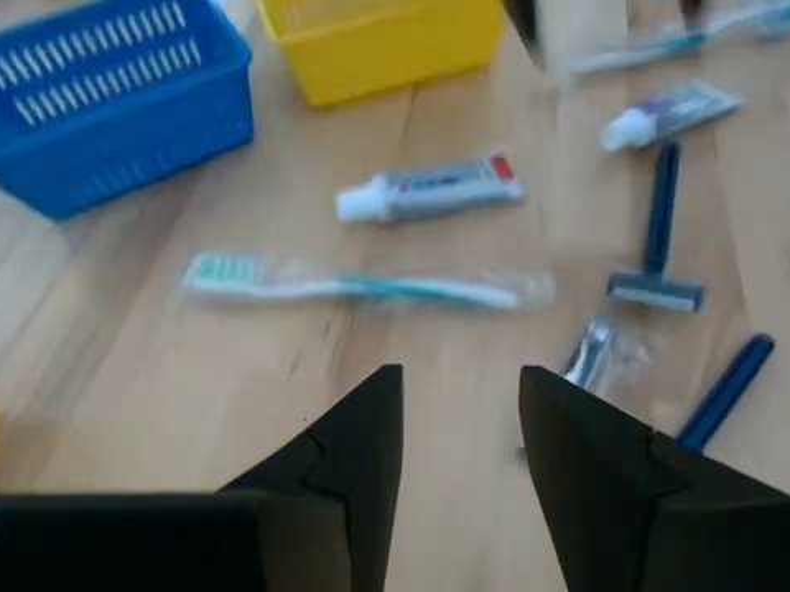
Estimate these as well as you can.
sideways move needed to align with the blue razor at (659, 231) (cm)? The left/right gap between the gripper fingers and the blue razor at (659, 231) measures 11.3 cm to the right.
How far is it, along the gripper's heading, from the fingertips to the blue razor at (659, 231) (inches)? In the pointing direction, the distance still to close between the jaws and the blue razor at (659, 231) is 6.7 in.
